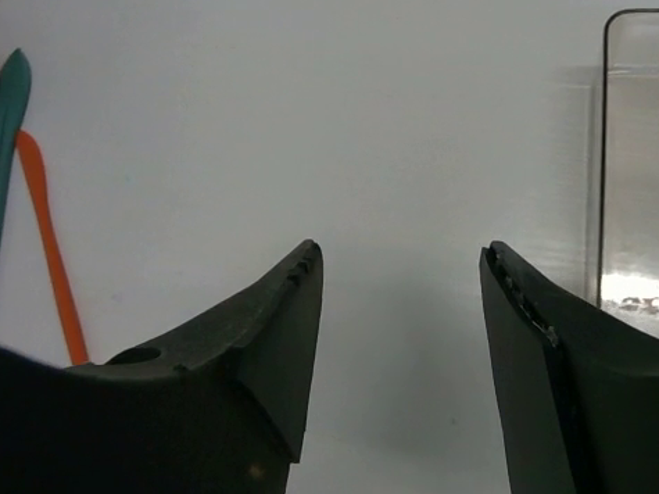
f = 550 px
- In the unaltered camera image, is the teal spoon near column 15, row 81 to the right or left of the gripper?
= left
- Shifting the gripper to the camera's left: is that moving closer to the teal spoon near column 15, row 81?
= yes
